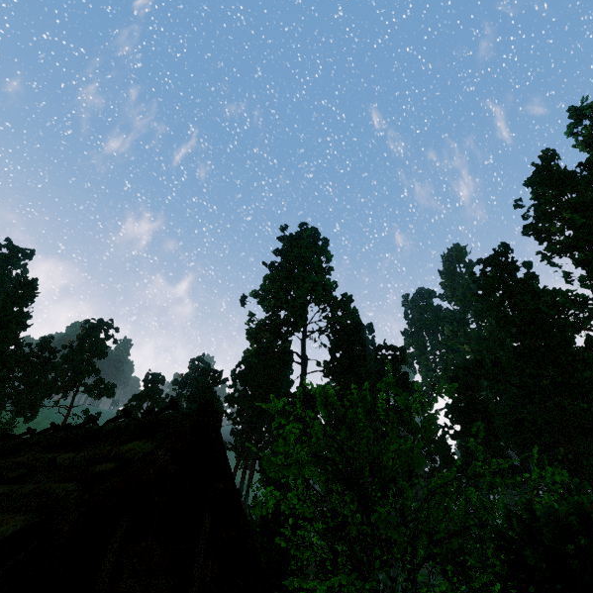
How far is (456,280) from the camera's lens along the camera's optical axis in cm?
7487

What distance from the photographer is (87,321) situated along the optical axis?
56343 mm

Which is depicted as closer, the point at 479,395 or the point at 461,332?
the point at 479,395

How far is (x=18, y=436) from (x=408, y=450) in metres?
13.2

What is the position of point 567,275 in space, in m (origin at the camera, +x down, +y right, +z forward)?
(-2.28, 30.04, 34.87)

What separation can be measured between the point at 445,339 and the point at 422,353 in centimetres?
694

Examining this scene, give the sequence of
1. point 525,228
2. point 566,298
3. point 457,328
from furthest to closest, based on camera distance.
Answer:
1. point 457,328
2. point 525,228
3. point 566,298

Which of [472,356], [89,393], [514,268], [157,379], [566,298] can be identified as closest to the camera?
[566,298]

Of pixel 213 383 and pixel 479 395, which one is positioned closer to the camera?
pixel 479 395

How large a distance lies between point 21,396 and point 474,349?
78459 mm

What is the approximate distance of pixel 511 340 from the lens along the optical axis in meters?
33.5

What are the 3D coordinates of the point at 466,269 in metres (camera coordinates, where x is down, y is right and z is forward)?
(-6.69, 43.04, 79.68)

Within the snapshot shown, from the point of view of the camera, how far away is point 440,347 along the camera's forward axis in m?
74.1

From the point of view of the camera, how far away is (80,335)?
5624 cm

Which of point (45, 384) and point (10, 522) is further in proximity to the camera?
point (45, 384)

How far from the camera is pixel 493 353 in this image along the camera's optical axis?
6379 cm

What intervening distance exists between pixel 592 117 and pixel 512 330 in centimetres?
3799

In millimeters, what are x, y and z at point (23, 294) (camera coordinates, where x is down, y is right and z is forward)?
(-293, -44889, 52399)

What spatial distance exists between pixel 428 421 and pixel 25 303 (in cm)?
6596

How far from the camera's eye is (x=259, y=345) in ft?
198

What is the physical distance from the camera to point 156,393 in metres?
57.1

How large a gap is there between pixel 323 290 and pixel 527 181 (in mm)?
30818

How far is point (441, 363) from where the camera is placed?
252 ft
